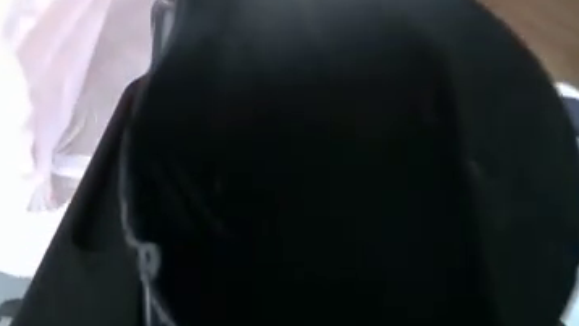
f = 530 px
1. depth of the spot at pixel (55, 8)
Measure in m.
0.287 meters
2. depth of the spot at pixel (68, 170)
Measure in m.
0.308 meters
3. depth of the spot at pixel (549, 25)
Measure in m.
0.310 meters
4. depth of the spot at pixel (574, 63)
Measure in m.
0.302 meters
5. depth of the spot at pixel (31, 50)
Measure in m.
0.281 meters
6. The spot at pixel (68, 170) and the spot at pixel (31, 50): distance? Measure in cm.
7.6 centimeters
